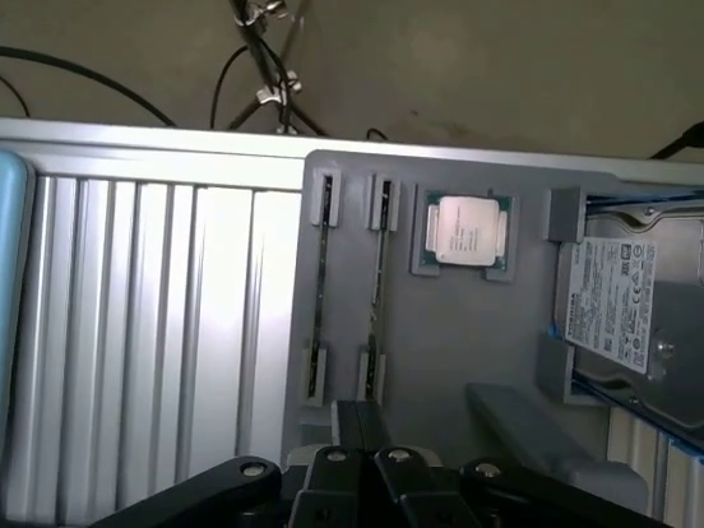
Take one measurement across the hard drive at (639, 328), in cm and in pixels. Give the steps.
Actual size ≈ 10.1 cm
Endpoints: (639, 203), (639, 413)
Size in pixels = 413 − 203 = 210 px
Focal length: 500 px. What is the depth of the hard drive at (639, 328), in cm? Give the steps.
Distance = focal length × actual size ÷ size in pixels = 500 × 10.1 ÷ 210 = 24.0 cm
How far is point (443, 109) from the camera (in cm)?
118.8
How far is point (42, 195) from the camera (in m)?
0.335
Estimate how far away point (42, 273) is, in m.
0.334
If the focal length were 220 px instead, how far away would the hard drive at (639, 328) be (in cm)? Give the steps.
Distance = focal length × actual size ÷ size in pixels = 220 × 10.1 ÷ 210 = 10.6 cm
